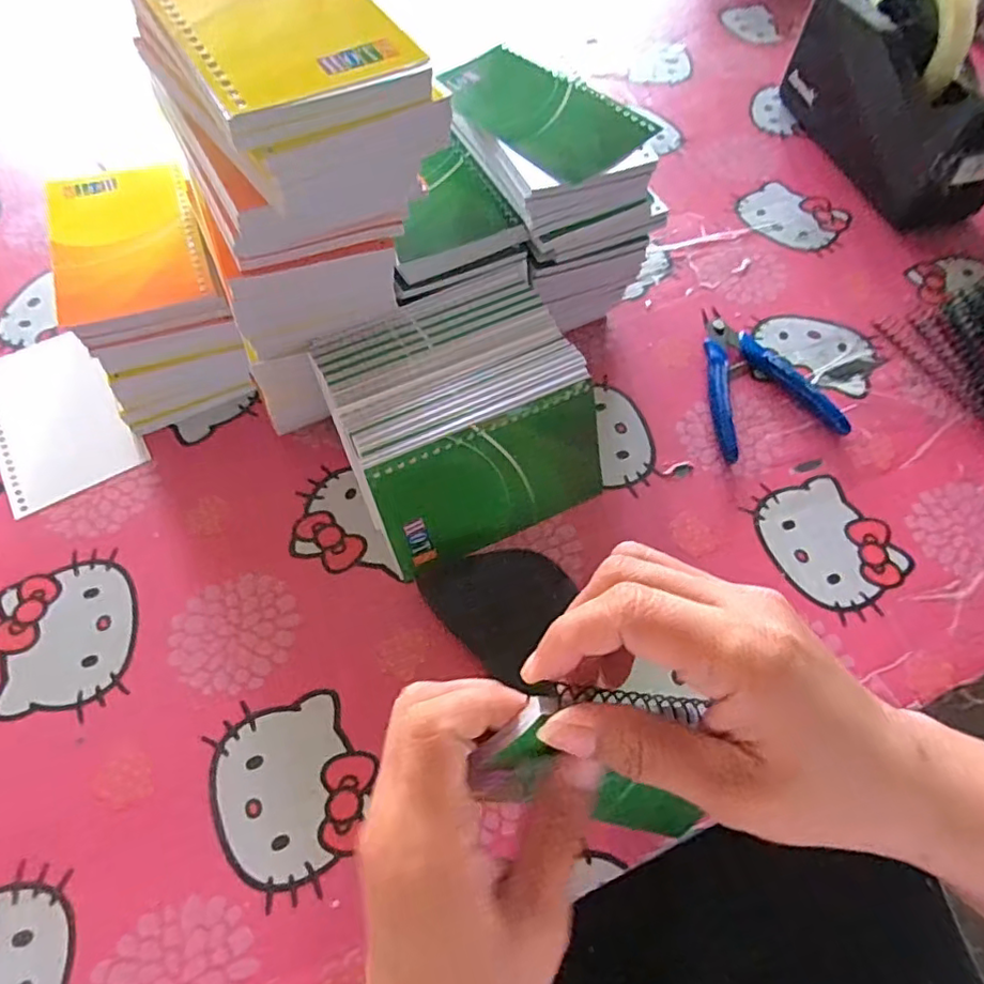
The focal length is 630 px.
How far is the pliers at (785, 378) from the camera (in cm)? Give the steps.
Edges: (724, 321), (724, 461)
Real size parallel to the image plane ≈ 9.3 cm
Size in pixels = 461 - 321 = 140 px
Depth = focal length · real size / size in pixels = 630 · 9.3 / 140 = 41.9 cm
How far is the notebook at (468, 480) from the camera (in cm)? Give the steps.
Edges: (384, 526), (597, 436)
Real size parallel to the image plane ≈ 12.6 cm
Size in pixels = √((597 - 384)² + (526 - 436)²) = 231 px
Depth = focal length · real size / size in pixels = 630 · 12.6 / 231 = 34.4 cm
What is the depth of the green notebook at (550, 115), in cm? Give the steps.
Edges: (447, 70), (622, 162)
Real size parallel to the image plane ≈ 11.7 cm
Size in pixels = √((622 - 447)² + (162 - 70)²) = 198 px
Depth = focal length · real size / size in pixels = 630 · 11.7 / 198 = 37.2 cm
